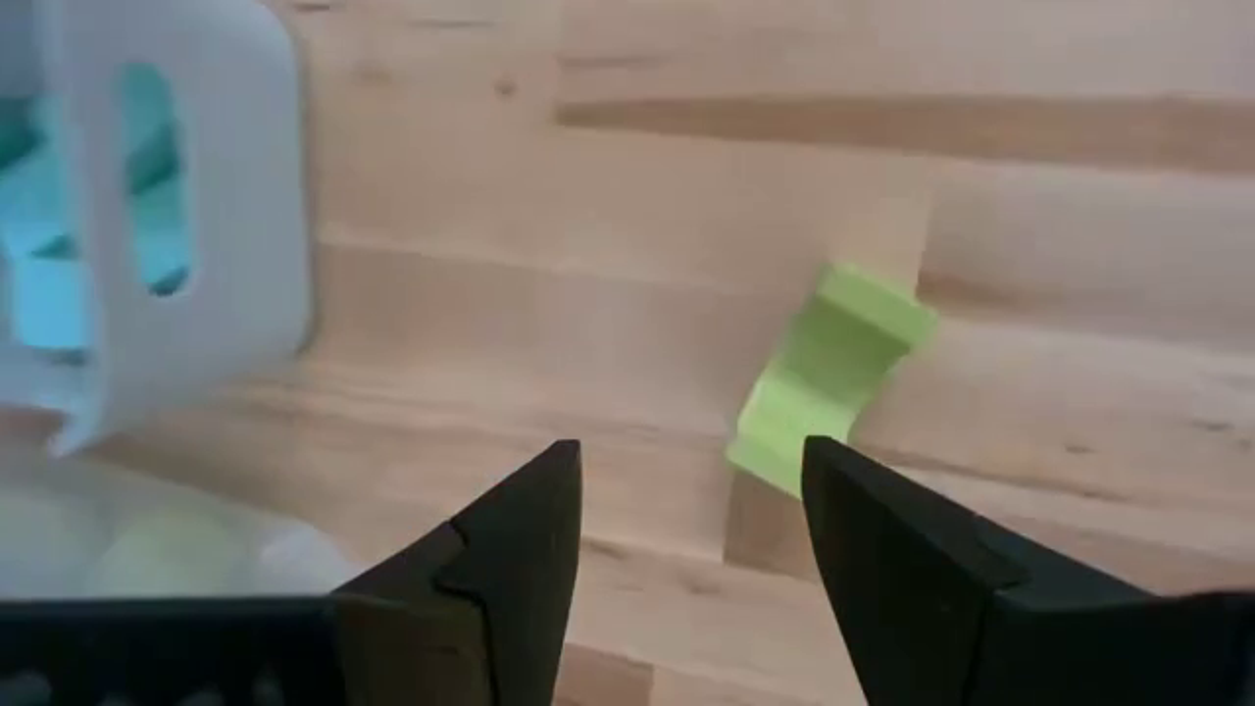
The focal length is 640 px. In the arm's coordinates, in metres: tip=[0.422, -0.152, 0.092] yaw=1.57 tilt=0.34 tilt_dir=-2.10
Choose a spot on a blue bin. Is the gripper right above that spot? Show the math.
Blue bin: pixel (234, 234)
Spot straight below the gripper: (760, 367)
Offset right in the picture: about -0.151 m
Offset up in the picture: about 0.038 m
Picture right, in the arm's axes = (cos(yaw), sin(yaw)) = (cos(1.57), sin(1.57)) = (0.001, 1.000)
Picture up, in the arm's axes = (-sin(yaw), cos(yaw)) = (-1.000, 0.001)
Move = offset right * picture right + offset up * picture up = -0.151 * (0.001, 1.000) + 0.038 * (-1.000, 0.001) = (-0.038, -0.151) m
Goal = tip + move = (0.422, -0.152) + (-0.038, -0.151) = (0.384, -0.303) m
Distance to move = sqrt((-0.038)^2 + (-0.151)^2) = 0.156 m
Lined up (within 0.02 m)? 0.156 >= 0.02, so no
